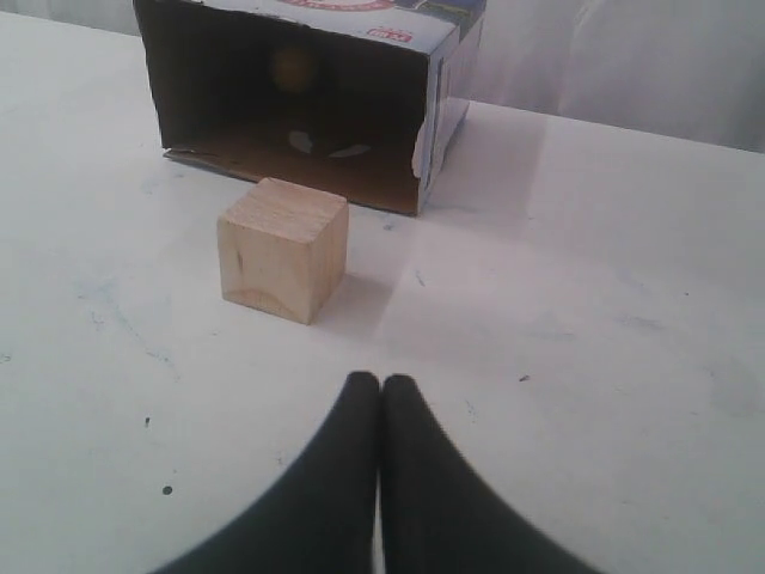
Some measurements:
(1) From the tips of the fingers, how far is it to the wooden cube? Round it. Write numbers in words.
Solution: Twenty-two centimetres
